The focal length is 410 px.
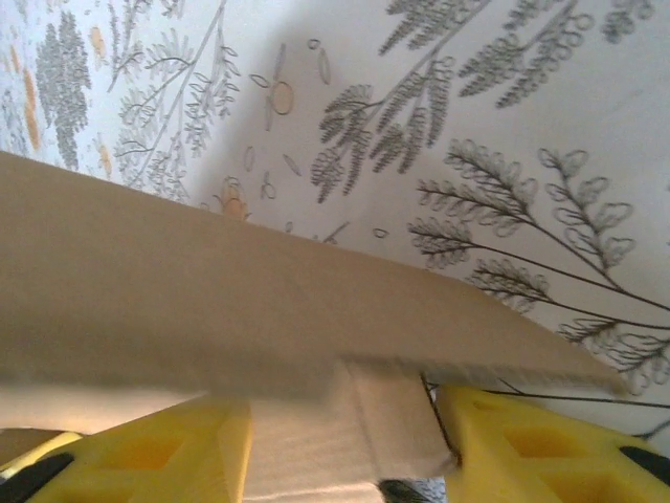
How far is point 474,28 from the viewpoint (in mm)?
74

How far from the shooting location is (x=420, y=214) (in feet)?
0.301

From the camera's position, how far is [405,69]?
8.6 cm

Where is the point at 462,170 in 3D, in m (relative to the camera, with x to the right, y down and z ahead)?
(0.025, -0.016, 0.082)

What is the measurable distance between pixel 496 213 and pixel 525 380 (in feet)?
0.108

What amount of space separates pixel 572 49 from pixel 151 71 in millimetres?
161

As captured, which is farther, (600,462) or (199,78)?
(199,78)

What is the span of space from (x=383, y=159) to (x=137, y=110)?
145 millimetres

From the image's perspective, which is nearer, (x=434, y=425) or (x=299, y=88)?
(x=434, y=425)

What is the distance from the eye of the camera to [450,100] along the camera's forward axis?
3.17 inches

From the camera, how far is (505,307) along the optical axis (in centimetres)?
8.2

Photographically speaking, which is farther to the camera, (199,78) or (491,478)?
(199,78)

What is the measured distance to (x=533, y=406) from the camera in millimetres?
83

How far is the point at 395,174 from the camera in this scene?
9.4 centimetres

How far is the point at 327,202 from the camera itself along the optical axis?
0.112m

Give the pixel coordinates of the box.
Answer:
(210, 304)

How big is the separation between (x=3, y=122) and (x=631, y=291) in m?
0.591

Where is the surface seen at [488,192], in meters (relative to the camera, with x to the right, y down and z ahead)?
(0.029, -0.011, 0.079)
